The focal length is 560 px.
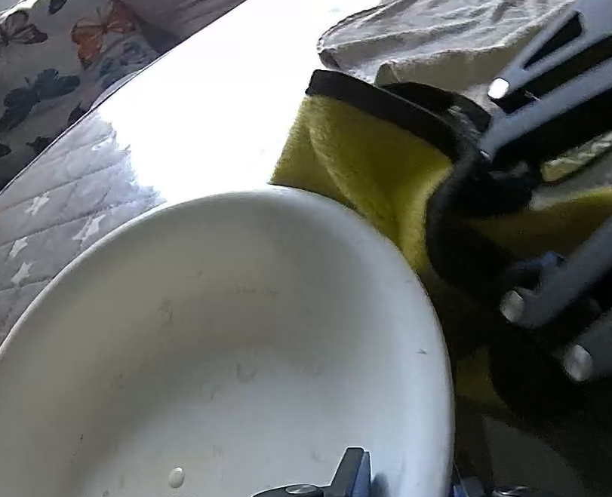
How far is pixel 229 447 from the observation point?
0.190 meters

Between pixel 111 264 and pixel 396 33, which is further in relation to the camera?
pixel 396 33

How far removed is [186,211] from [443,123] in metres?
0.103

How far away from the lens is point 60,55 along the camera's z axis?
144.2 cm

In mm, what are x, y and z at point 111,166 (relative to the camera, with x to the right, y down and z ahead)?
(-154, -67, 425)

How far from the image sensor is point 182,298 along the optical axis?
22.1 centimetres

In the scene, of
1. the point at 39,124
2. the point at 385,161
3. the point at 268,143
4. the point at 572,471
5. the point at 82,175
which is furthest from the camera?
the point at 39,124

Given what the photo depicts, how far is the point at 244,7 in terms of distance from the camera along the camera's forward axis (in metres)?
0.564

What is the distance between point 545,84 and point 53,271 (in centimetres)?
32.3

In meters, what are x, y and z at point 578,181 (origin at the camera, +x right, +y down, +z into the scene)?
(0.114, -0.032, 0.220)

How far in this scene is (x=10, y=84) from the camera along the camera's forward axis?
139.7cm

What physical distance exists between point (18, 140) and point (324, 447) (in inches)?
62.05

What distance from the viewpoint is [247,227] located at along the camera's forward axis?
20.5 centimetres

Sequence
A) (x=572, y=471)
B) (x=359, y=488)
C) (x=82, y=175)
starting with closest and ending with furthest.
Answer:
(x=359, y=488), (x=572, y=471), (x=82, y=175)

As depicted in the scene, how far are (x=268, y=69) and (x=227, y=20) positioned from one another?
17.9cm

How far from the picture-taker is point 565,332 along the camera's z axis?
0.128m

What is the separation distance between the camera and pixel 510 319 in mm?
139

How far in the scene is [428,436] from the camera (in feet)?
0.408

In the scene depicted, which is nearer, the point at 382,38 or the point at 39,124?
the point at 382,38

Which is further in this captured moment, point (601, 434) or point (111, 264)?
point (111, 264)

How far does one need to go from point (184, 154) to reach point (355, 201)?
223 millimetres

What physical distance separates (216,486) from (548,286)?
129mm

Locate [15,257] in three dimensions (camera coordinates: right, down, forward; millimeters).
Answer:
(-232, -1, 408)
